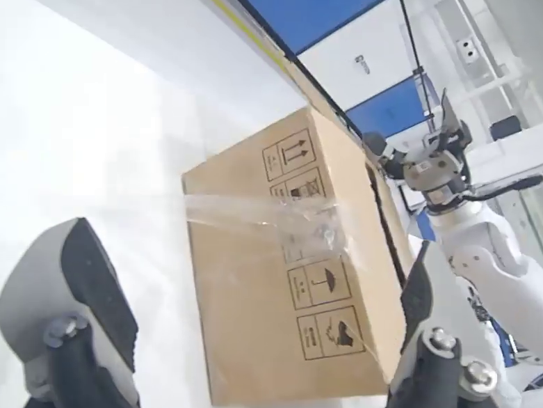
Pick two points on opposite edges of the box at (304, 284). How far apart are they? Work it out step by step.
Actual size ≈ 22.9 cm
Edge pixels: (284, 118), (318, 397)
Size in the image = √((318 − 284)² + (397 − 118)²) = 281 px
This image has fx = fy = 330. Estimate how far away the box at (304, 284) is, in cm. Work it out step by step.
Distance = focal length × actual size ÷ size in the image = 330 × 22.9 ÷ 281 = 26.9 cm
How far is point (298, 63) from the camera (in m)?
3.279
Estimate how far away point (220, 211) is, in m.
0.321
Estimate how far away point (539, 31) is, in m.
5.276
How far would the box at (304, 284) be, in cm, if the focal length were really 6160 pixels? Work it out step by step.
Distance = focal length × actual size ÷ size in the image = 6160 × 22.9 ÷ 281 = 502.0 cm
